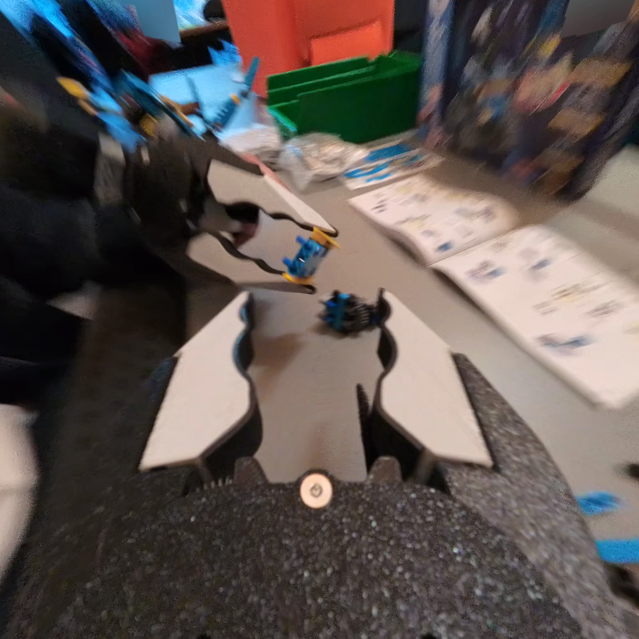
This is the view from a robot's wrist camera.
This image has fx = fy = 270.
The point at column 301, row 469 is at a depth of 19.0 cm.
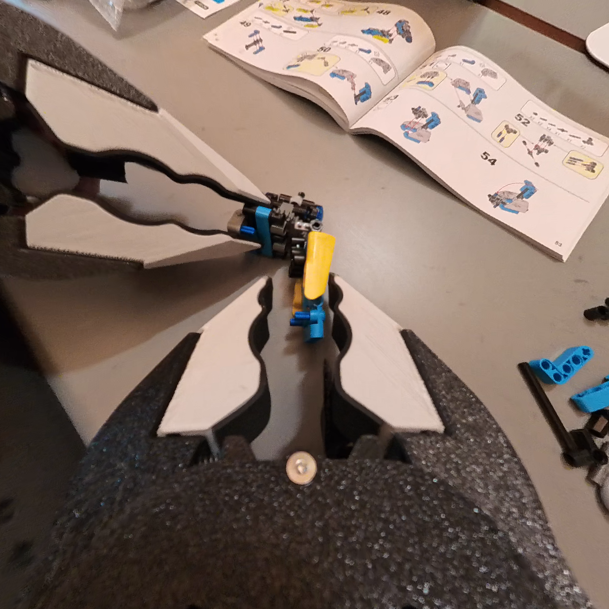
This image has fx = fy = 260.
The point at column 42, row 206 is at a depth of 10.3 cm.
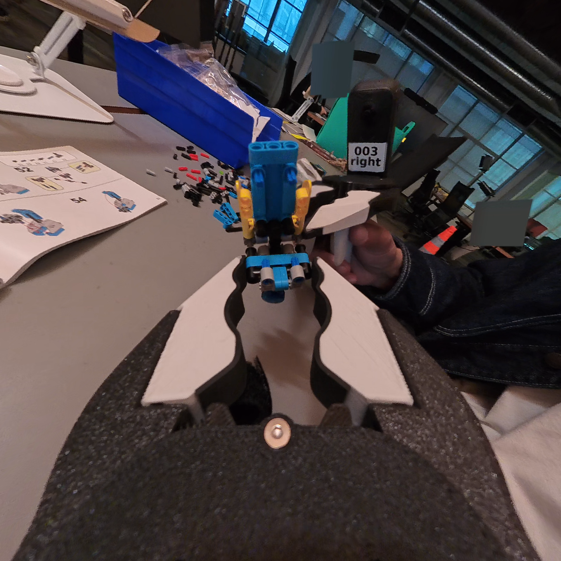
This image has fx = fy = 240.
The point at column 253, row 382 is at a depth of 19.1 cm.
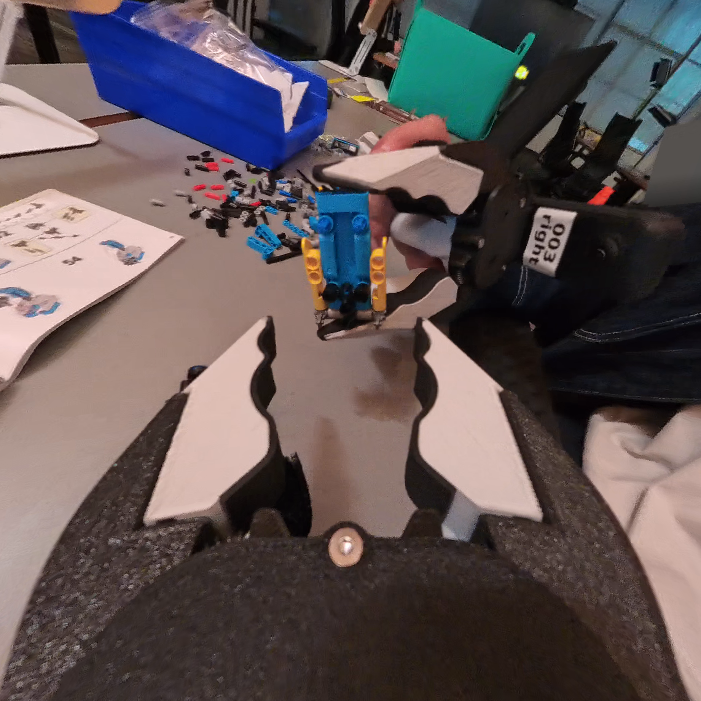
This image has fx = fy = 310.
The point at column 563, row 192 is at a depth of 323.2 cm.
